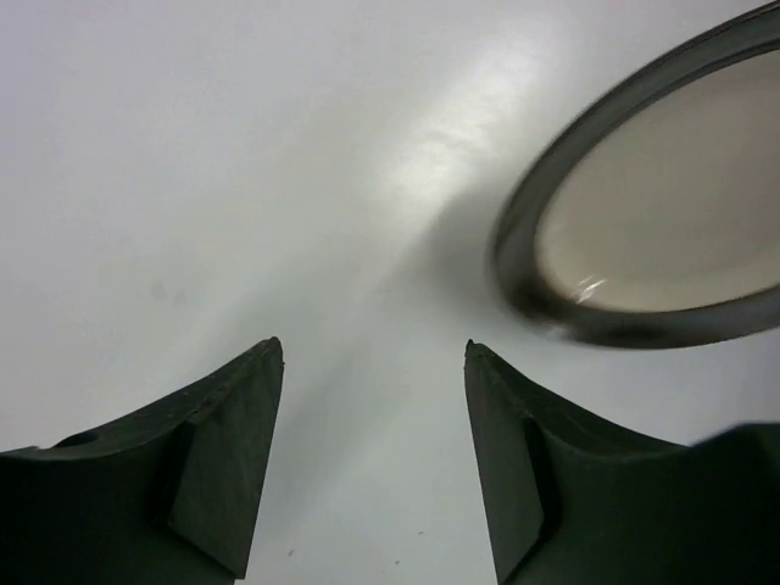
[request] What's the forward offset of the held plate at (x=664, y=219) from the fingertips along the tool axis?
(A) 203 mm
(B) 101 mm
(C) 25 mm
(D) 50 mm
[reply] (B) 101 mm
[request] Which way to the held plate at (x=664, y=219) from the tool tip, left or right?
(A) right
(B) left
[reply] (A) right
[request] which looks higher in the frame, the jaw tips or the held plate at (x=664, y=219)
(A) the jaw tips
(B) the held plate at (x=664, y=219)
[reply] (B) the held plate at (x=664, y=219)
